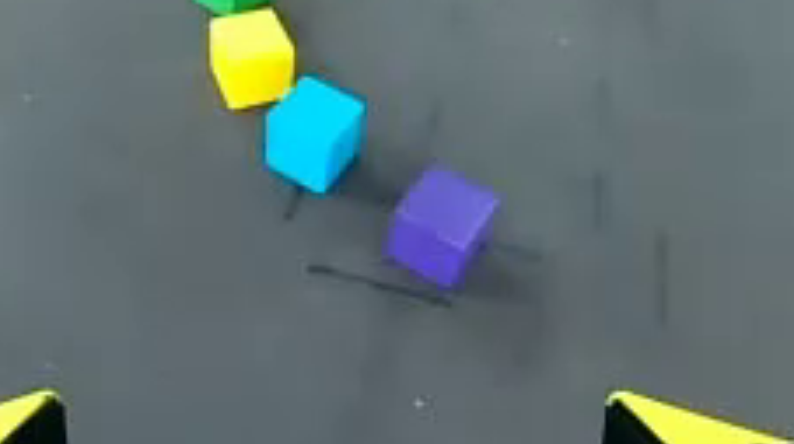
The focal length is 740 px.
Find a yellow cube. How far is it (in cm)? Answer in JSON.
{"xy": [250, 50], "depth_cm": 31.8}
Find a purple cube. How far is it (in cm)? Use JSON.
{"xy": [445, 215], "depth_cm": 27.0}
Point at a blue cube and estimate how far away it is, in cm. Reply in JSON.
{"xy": [313, 138], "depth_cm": 29.3}
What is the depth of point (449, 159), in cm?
32.7
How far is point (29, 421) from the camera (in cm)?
9.3
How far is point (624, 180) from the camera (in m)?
0.328
